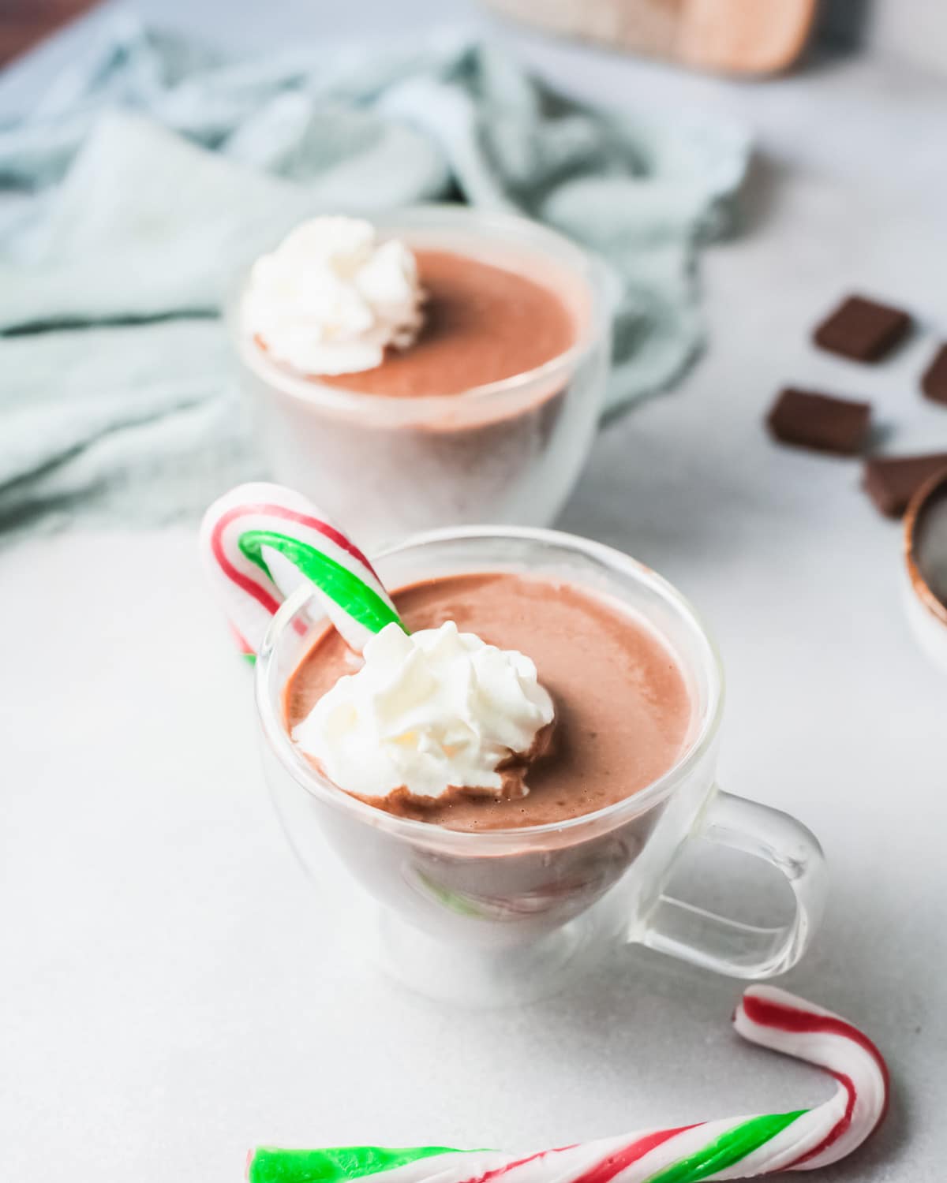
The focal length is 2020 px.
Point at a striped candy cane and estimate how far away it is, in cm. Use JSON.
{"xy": [286, 558], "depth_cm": 39.7}
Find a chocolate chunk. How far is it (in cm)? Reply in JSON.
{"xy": [819, 421], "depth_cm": 54.0}
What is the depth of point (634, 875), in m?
0.371
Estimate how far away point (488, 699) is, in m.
0.356
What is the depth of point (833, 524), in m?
0.514
